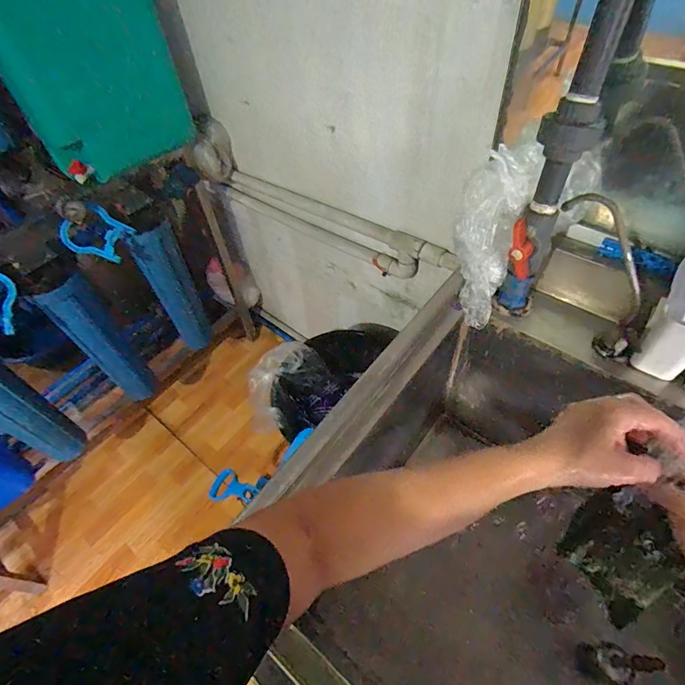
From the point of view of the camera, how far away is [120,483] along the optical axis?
137.1 centimetres

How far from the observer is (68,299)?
100.8 centimetres

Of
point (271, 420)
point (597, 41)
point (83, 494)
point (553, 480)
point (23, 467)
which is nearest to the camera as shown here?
point (553, 480)

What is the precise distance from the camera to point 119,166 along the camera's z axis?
38.46 inches

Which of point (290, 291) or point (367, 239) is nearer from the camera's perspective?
point (367, 239)

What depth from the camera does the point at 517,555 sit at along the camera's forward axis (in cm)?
74.7

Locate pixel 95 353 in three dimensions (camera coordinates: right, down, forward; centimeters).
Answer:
(-73.4, 3.2, 121.8)

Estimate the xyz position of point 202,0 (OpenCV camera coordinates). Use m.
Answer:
(-0.301, -0.734, 0.870)

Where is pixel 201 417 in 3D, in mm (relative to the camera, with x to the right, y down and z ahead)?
(-520, 277, 1505)

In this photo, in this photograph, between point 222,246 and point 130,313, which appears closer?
point 130,313

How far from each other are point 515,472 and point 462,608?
542 millimetres

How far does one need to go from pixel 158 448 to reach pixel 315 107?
46.91 inches

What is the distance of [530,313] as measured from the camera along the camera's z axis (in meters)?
0.73

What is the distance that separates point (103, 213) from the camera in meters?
0.95

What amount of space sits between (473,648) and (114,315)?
3.916 ft

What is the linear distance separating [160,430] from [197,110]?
105.0cm

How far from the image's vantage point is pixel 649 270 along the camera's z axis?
1.946 feet

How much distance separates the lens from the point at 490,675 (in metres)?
0.67

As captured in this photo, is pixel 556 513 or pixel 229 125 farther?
pixel 229 125

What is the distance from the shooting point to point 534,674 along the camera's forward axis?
0.67 metres

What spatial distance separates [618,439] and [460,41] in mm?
589

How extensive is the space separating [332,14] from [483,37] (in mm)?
276

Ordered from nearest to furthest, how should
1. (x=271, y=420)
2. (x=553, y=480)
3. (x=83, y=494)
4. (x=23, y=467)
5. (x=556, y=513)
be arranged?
(x=553, y=480), (x=556, y=513), (x=271, y=420), (x=23, y=467), (x=83, y=494)
